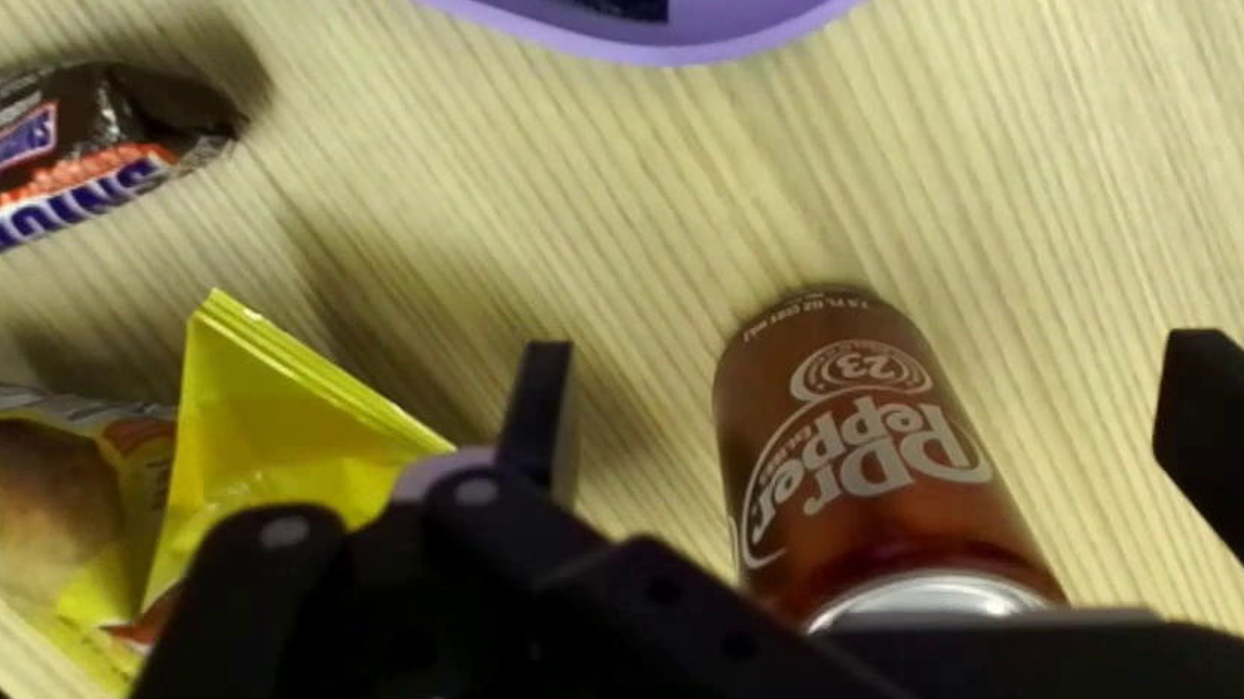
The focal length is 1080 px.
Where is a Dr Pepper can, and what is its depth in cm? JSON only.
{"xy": [875, 523], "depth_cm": 18.0}
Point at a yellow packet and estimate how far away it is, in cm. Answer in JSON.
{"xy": [31, 471], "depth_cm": 22.0}
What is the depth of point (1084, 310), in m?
0.27
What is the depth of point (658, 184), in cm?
25.2
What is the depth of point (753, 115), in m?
0.25
